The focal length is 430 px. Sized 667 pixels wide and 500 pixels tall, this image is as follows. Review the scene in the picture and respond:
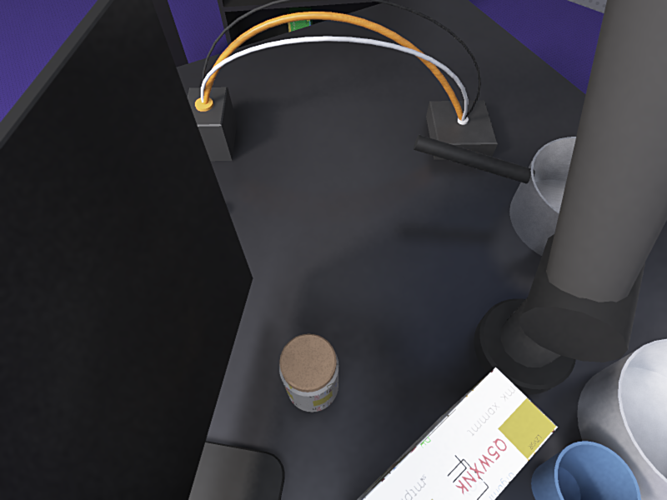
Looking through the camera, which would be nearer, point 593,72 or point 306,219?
point 593,72

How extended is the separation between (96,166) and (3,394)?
11.2 cm

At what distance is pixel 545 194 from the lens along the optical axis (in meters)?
0.701

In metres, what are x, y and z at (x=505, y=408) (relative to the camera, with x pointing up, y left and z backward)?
(-0.122, -0.132, -0.331)

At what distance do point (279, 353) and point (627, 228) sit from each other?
41.7cm

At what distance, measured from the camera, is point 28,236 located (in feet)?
0.601

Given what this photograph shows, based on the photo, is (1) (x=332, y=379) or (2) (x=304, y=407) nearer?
(1) (x=332, y=379)

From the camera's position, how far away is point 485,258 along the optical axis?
2.115 feet

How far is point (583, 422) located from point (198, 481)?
453mm

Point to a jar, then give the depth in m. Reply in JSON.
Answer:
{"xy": [309, 372], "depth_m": 0.449}

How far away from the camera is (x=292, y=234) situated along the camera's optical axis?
669 mm

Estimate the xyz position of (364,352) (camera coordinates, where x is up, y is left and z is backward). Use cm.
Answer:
(-13.7, -4.1, -57.2)

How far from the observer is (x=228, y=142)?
0.726m

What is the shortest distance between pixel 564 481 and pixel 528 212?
344mm

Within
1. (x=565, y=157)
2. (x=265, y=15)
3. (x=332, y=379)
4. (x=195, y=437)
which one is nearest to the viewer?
(x=195, y=437)

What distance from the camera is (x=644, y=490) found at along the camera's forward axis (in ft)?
1.464

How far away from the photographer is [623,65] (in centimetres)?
22.5

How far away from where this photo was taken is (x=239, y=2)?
61.25 inches
